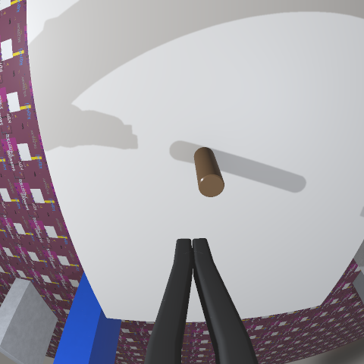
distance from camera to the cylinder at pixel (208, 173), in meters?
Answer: 0.229 m
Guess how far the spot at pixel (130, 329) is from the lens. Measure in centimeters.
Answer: 204.3 cm
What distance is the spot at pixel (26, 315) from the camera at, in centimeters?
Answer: 148.9 cm
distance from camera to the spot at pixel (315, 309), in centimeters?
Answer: 199.3 cm
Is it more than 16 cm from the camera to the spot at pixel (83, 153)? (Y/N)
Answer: Y
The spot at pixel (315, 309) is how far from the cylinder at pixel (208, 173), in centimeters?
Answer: 270.4 cm
